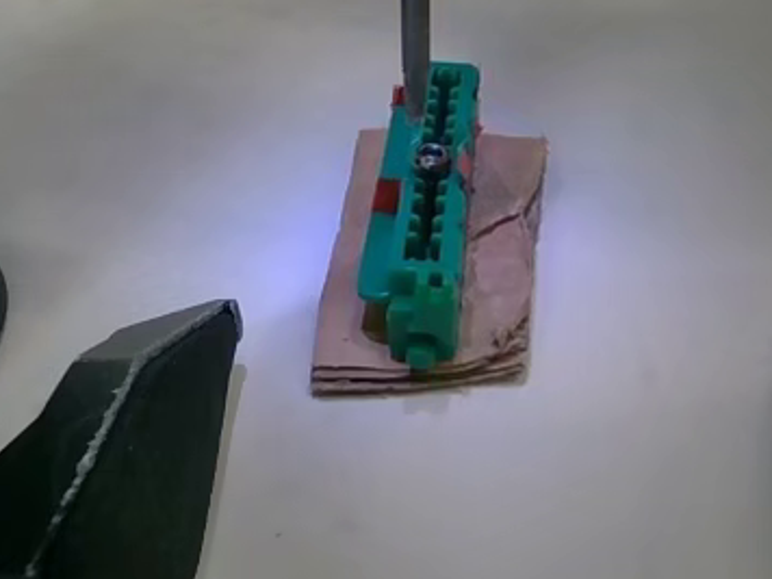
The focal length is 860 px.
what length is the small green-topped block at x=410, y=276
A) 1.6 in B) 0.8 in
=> A)
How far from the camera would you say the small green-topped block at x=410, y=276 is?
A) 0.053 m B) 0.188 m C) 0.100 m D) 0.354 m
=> C)
